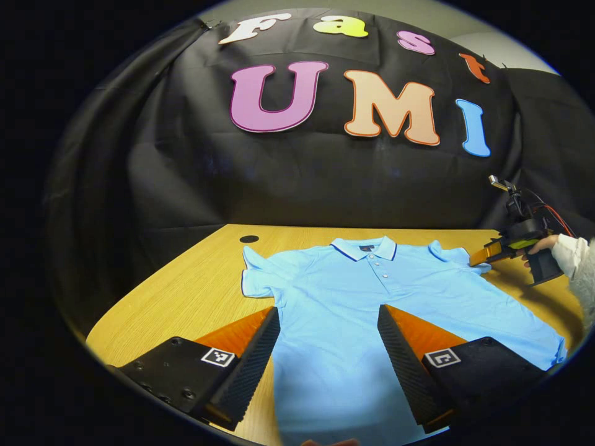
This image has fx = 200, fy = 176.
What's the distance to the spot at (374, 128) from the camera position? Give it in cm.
The camera is 51 cm from the spot at (374, 128).
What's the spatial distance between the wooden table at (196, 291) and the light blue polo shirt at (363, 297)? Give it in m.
Looks like 0.27 m.
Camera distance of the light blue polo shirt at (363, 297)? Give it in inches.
Approximately 11 in.
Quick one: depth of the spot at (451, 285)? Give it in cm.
Approximately 26 cm.
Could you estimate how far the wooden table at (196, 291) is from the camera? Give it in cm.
It's roughly 28 cm from the lens.
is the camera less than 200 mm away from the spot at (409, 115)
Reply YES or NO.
NO
